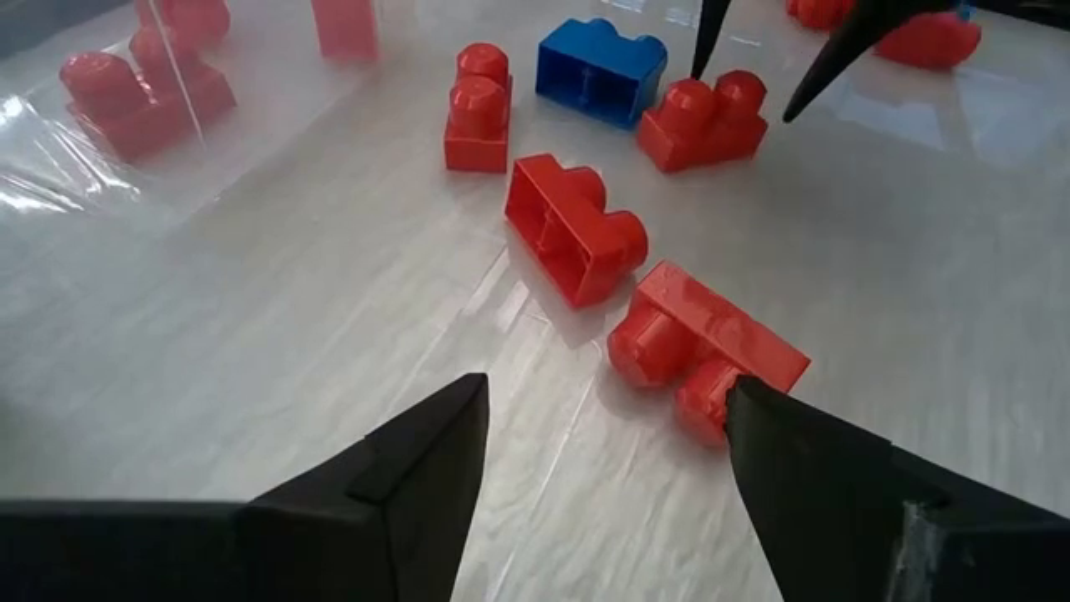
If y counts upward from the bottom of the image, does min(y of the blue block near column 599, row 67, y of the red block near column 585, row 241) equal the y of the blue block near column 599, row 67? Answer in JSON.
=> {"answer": "no"}
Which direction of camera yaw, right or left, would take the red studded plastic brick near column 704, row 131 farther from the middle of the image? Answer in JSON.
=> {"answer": "left"}
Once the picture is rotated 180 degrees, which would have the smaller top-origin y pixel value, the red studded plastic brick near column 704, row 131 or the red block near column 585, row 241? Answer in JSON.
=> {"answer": "the red block"}
